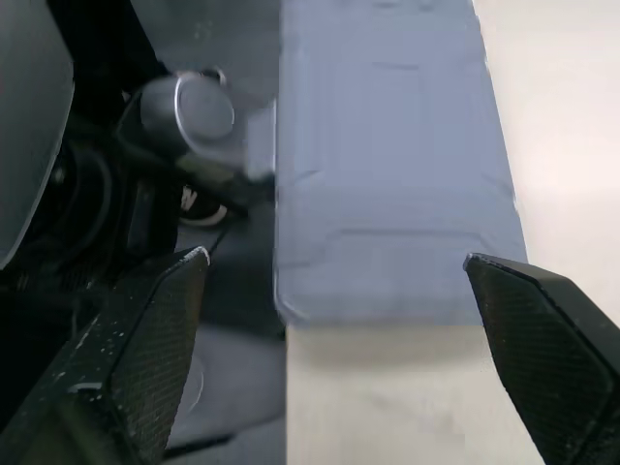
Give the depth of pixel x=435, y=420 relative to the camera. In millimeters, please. ~196 mm.
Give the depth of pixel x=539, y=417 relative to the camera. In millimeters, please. ~71 mm.
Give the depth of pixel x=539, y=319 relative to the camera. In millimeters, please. ~71 mm.
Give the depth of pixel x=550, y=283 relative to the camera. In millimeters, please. ~73 mm.
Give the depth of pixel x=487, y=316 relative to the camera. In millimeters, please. ~91 mm.
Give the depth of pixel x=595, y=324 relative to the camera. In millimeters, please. ~63 mm.
